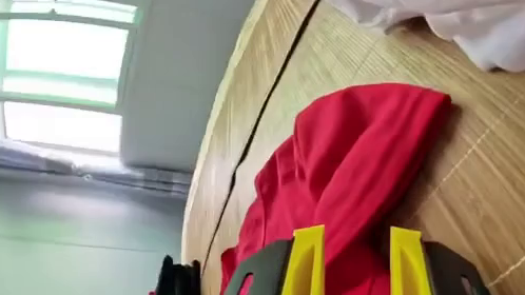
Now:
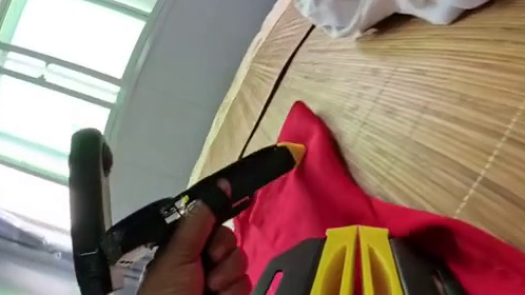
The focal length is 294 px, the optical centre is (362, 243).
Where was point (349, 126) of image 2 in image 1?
hidden
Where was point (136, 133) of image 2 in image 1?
[158, 51]
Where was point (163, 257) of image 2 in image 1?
moved
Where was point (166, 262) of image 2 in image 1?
moved
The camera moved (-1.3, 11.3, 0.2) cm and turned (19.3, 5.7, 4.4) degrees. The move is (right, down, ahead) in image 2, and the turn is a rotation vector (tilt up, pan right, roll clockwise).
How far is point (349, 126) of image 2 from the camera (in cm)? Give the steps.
In image 1: hidden, so can't triangulate
Depth ≈ 25.0 cm
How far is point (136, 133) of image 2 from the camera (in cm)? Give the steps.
In image 1: (158, 51)
Lens distortion: too large to triangulate
Depth ≈ 158.8 cm
